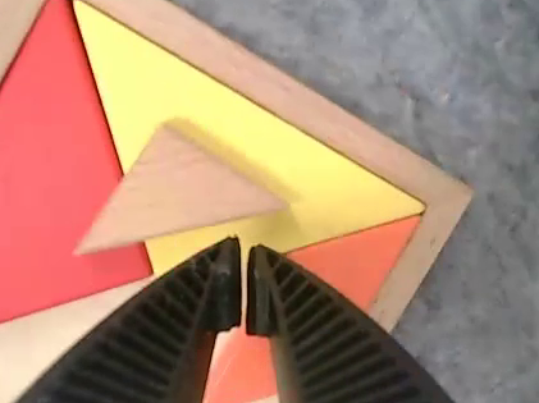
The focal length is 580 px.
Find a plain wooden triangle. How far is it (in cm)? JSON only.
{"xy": [181, 196], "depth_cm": 13.9}
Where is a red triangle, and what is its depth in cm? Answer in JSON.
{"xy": [9, 229], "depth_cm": 13.5}
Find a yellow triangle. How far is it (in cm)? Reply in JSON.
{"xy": [252, 141], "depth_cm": 14.2}
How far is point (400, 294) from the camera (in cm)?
15.2
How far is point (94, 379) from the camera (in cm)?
8.6
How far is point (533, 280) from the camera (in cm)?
16.4
